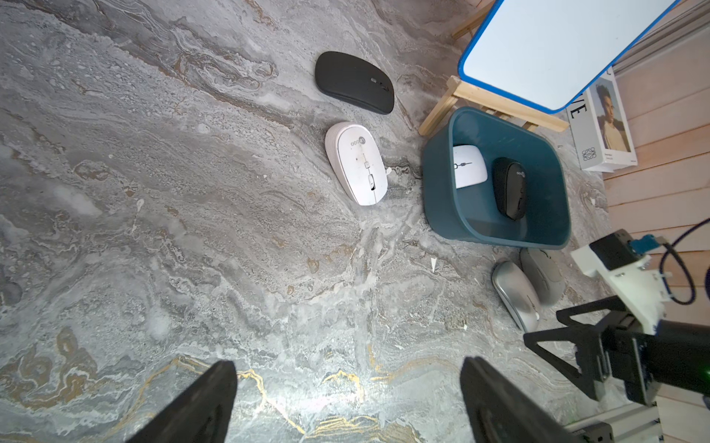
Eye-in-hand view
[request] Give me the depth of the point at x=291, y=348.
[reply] About 241mm
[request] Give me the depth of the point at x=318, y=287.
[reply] About 262mm
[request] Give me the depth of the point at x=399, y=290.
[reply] About 301mm
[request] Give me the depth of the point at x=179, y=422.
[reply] About 62mm
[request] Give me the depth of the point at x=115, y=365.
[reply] About 189mm
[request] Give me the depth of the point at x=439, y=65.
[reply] About 404mm
